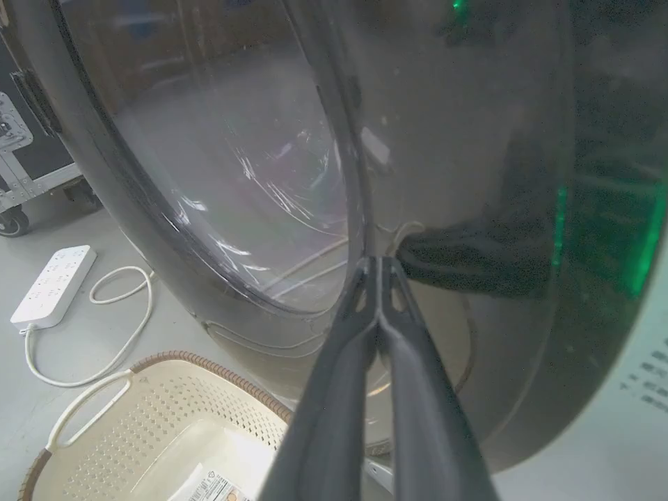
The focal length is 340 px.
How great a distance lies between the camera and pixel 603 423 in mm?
116

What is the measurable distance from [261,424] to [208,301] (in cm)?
25.0

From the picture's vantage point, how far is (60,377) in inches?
26.67

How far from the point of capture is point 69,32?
0.941 ft

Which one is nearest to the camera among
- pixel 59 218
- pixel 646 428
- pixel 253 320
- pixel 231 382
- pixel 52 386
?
pixel 646 428

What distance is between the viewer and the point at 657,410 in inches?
3.83

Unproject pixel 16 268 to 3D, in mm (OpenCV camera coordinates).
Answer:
(-836, 49, 951)

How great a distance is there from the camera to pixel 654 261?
0.076 m

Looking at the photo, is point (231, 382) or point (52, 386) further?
point (52, 386)

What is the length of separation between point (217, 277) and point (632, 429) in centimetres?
31.7

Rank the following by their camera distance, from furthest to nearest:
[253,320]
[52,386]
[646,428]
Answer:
1. [52,386]
2. [253,320]
3. [646,428]

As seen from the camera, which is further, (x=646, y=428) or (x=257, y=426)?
(x=257, y=426)

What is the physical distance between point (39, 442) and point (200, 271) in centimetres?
52.4

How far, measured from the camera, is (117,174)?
35.2 centimetres

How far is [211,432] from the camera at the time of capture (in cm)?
55.6

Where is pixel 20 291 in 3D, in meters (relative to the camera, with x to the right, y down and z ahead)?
(-0.764, 0.101, 0.881)

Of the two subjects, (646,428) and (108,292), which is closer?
(646,428)

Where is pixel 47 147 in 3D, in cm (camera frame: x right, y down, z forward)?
(-73.0, -26.4, 91.6)

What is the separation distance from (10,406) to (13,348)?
0.492 ft

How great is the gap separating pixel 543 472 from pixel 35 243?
1.305m

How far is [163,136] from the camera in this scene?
34.2cm

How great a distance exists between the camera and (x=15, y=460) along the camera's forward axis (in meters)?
0.567

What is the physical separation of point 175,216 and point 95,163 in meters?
0.093
